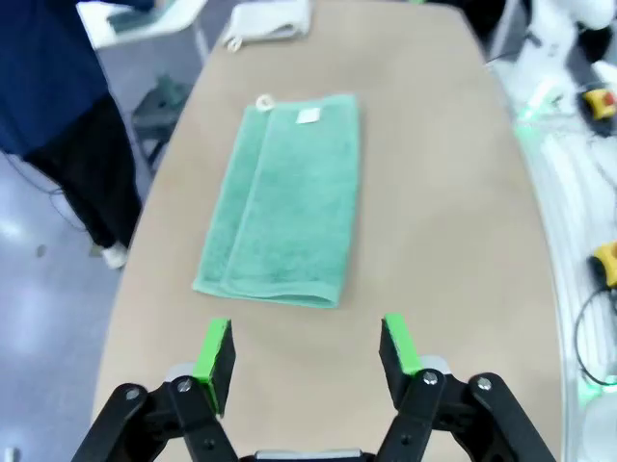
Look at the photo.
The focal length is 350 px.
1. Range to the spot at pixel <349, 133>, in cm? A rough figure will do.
52
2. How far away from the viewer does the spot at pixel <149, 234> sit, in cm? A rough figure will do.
48
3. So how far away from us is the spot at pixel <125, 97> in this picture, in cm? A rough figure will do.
209
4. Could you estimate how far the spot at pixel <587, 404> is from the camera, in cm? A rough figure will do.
41
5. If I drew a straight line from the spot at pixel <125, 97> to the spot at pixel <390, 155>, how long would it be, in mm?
2276
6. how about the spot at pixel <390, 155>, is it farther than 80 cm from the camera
no
